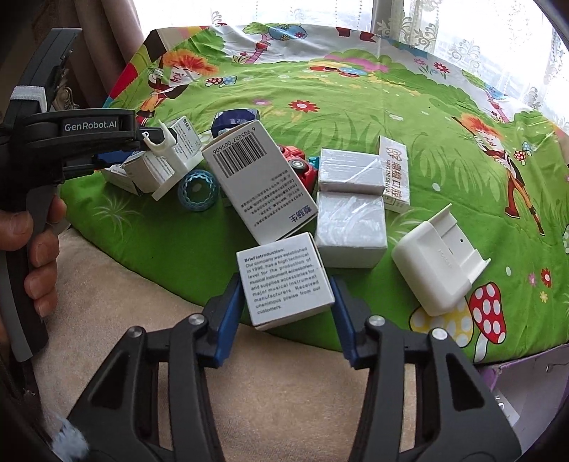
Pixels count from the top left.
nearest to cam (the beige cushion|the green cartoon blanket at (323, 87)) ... beige cushion
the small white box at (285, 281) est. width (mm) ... 40
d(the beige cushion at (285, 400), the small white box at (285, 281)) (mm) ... 79
